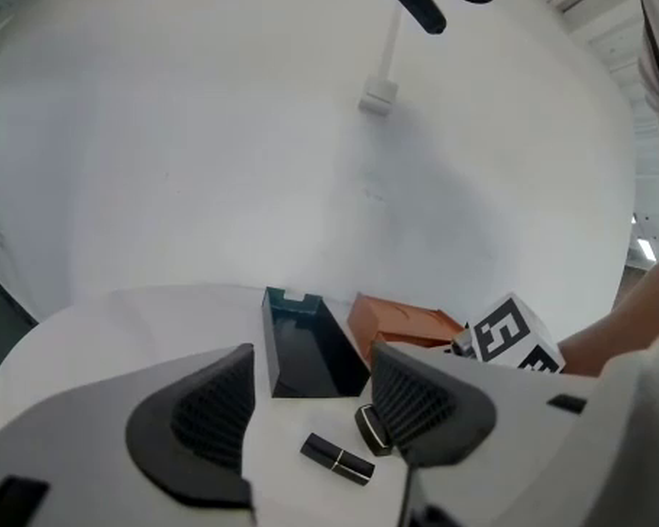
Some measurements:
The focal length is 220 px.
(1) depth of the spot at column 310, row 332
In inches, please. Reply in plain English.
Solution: 17.0 inches or so.
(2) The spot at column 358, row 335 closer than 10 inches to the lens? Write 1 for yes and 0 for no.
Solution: 0
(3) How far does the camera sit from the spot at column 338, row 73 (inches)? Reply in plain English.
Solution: About 18.6 inches from the camera.
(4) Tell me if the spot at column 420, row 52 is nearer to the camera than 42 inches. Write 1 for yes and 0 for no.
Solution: 1
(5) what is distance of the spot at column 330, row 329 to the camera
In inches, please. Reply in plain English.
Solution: The camera is 16.4 inches from the spot at column 330, row 329.
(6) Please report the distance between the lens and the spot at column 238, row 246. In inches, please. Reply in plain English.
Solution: Roughly 22.3 inches.
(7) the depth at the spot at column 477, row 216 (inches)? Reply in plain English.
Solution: The depth is 23.9 inches.
